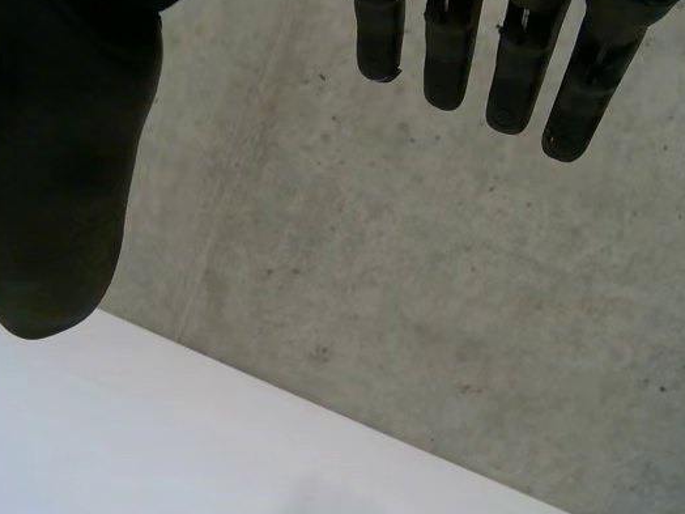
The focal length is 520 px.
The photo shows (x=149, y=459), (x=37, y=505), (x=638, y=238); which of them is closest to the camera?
(x=37, y=505)

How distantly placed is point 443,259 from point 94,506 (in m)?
0.47

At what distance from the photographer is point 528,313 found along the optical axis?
67.0cm

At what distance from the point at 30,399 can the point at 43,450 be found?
0.09m

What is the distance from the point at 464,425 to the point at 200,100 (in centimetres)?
57.8

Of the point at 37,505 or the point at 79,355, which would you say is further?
the point at 79,355

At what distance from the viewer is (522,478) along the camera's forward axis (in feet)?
2.29

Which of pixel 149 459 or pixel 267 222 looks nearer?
pixel 149 459

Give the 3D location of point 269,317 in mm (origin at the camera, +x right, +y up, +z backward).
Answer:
(-102, -85, -734)

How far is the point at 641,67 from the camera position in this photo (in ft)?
2.00

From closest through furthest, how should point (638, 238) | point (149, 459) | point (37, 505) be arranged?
point (37, 505) → point (149, 459) → point (638, 238)

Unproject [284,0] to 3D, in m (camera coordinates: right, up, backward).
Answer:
(-0.076, 0.337, -0.678)

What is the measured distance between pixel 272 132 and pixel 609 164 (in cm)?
43.7

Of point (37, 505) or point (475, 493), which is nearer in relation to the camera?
point (37, 505)

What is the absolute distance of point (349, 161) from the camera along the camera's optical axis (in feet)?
2.26

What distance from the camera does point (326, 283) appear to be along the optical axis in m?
0.71

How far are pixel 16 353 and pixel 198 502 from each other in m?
0.30

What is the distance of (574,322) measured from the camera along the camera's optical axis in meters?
0.66

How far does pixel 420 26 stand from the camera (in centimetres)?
65.0

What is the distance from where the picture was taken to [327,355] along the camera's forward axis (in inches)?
28.57

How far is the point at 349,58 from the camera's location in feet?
2.21

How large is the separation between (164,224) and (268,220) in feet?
0.51

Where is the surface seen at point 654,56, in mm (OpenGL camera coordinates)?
(377, 242, -607)
